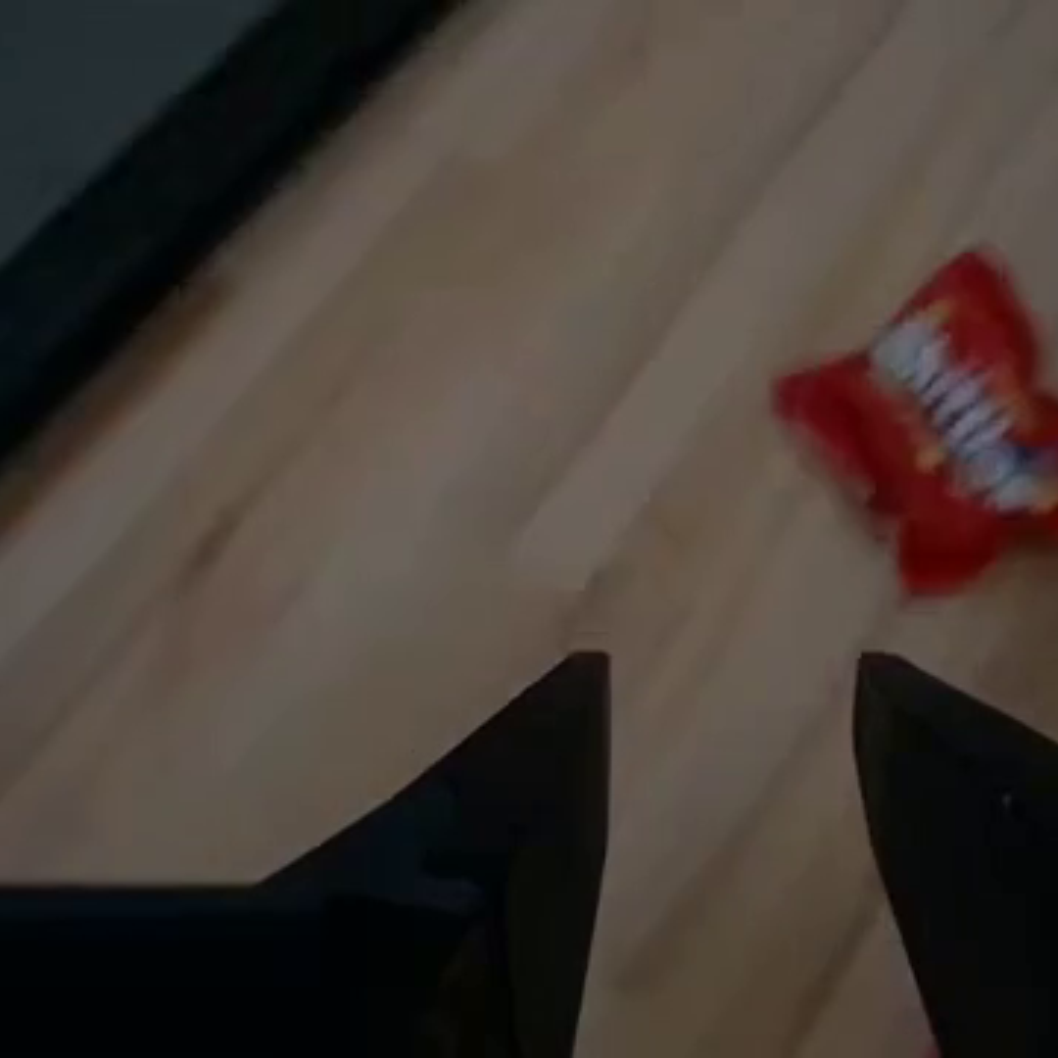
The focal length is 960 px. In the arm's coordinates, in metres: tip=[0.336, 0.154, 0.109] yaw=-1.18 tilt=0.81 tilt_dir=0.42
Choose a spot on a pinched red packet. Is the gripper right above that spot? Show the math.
Pinched red packet: at (980, 465)
Going straight down, the gripper lands at: (721, 852)
Gap right in the picture: about 0.066 m
Gap up in the picture: about 0.089 m
Picture right, in the arm's axes = (cos(yaw), sin(yaw)) = (cos(-1.18), sin(-1.18)) = (0.381, -0.925)
Picture up, in the arm's axes = (-sin(yaw), cos(yaw)) = (0.925, 0.381)
Move = gap right * picture right + gap up * picture up = 0.066 * (0.381, -0.925) + 0.089 * (0.925, 0.381) = (0.107, -0.027) m
Goal = tip + move = (0.336, 0.154) + (0.107, -0.027) = (0.443, 0.127) m
Distance to move = sqrt(0.107^2 + (-0.027)^2) = 0.110 m
Lined up (within 0.02 m)? 0.110 >= 0.02, so no
